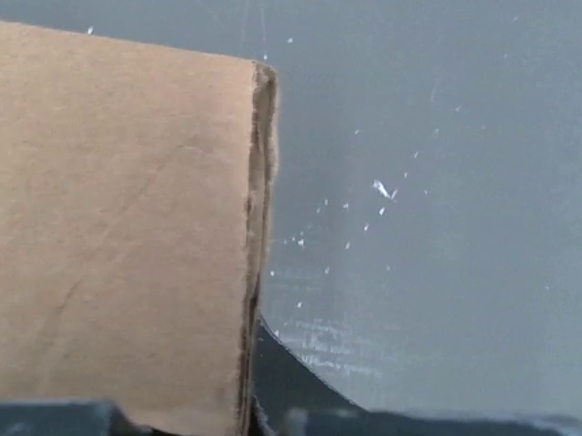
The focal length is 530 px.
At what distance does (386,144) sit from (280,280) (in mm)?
87

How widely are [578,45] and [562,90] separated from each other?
29 millimetres

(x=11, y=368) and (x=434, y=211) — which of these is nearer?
(x=11, y=368)

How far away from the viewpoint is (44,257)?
72mm

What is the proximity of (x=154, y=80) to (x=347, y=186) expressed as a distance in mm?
182

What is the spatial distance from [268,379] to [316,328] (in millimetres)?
165

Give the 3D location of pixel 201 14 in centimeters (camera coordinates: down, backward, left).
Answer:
(-10.1, -26.0, 4.4)

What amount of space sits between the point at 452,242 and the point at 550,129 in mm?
85

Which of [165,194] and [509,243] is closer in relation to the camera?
[165,194]

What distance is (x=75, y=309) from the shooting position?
7.0cm

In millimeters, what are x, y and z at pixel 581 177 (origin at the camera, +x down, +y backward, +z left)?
(-21, -294, -151)

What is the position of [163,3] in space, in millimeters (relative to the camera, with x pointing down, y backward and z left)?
(-105, -257, 62)

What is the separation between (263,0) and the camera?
26.9 centimetres

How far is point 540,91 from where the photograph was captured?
297 mm

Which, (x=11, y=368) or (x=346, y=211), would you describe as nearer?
(x=11, y=368)

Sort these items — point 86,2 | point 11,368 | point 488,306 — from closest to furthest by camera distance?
point 11,368, point 86,2, point 488,306

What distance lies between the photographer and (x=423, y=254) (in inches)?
10.50

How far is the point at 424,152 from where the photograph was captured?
0.904 ft

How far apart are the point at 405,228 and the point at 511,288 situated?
6.2cm

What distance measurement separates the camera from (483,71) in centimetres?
29.1

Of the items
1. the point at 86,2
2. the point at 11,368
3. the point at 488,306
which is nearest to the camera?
the point at 11,368

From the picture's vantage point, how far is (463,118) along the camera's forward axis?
0.930 feet

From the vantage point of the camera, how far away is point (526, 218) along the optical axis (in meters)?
0.28
